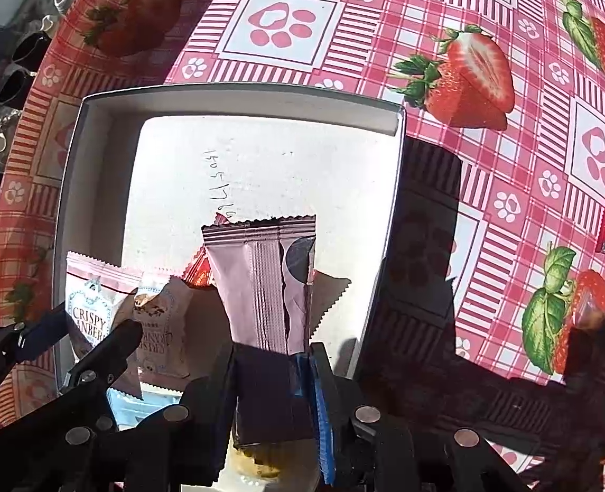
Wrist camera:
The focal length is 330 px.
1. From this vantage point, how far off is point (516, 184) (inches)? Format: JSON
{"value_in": 6.4}
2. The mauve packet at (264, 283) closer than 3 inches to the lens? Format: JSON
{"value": false}
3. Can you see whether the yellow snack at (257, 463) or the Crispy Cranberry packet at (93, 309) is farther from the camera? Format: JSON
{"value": "yellow snack"}
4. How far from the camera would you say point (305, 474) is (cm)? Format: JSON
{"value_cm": 17.0}
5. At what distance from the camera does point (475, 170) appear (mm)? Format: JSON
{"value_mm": 167}
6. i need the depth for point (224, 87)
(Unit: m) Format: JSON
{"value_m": 0.152}
